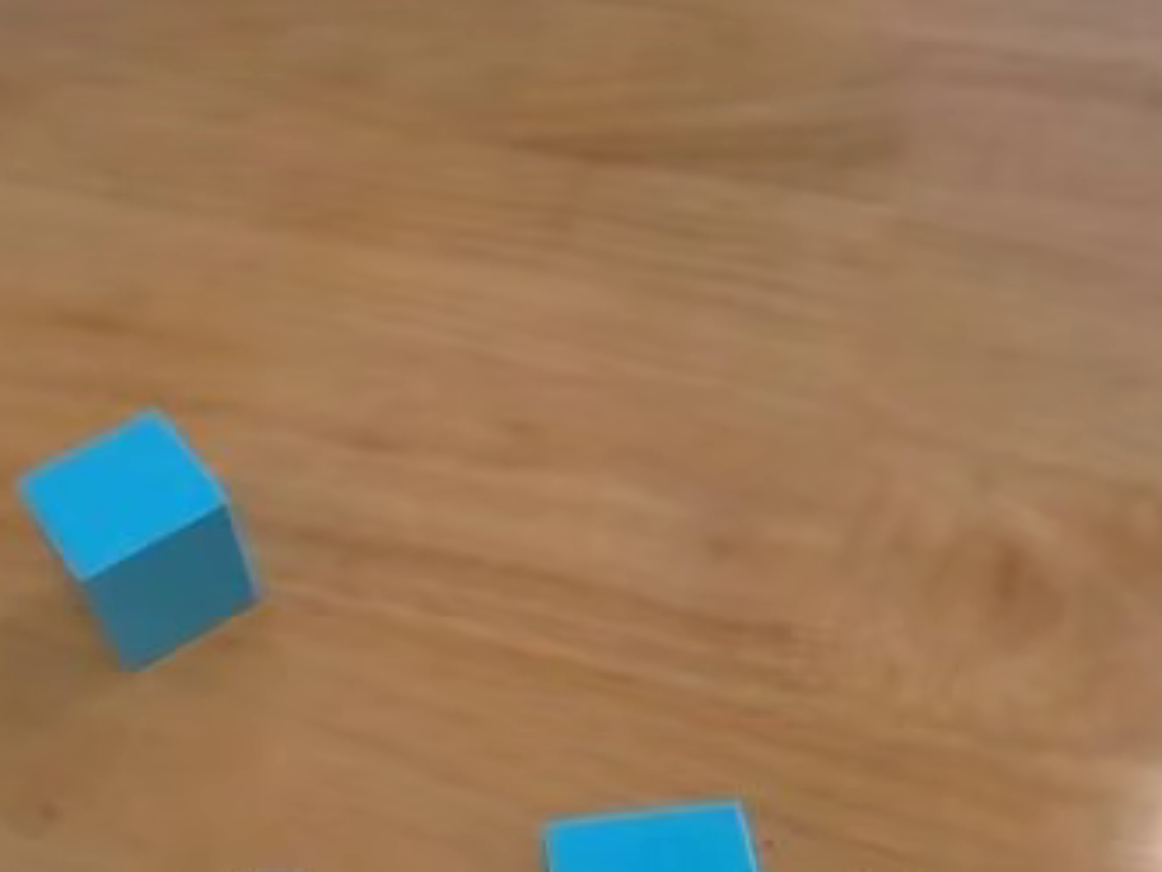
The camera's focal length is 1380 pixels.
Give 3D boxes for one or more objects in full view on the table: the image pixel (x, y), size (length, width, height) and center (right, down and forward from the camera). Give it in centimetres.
- blue cube: [152, 541]; [3.0, 3.0, 3.1]; [-8.2, 2.2, 25.7] cm

